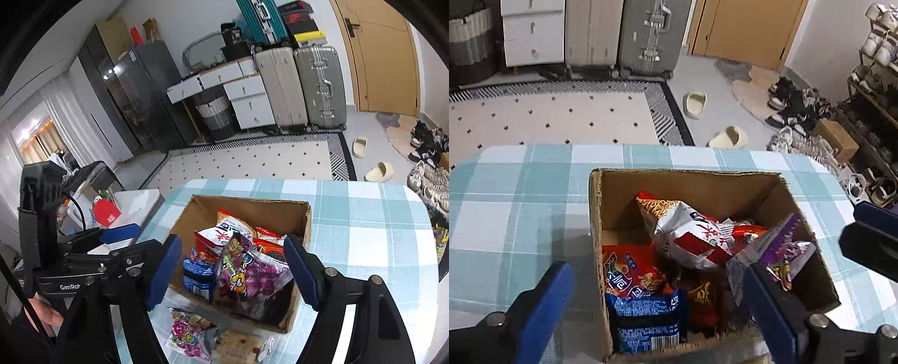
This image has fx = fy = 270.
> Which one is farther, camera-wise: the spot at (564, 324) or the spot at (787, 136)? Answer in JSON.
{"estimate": "spot at (787, 136)"}
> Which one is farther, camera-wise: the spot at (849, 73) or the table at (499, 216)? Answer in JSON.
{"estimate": "spot at (849, 73)"}
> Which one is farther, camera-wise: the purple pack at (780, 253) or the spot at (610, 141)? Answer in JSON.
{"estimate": "spot at (610, 141)"}
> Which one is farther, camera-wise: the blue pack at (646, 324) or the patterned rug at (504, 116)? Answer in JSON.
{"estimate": "patterned rug"}
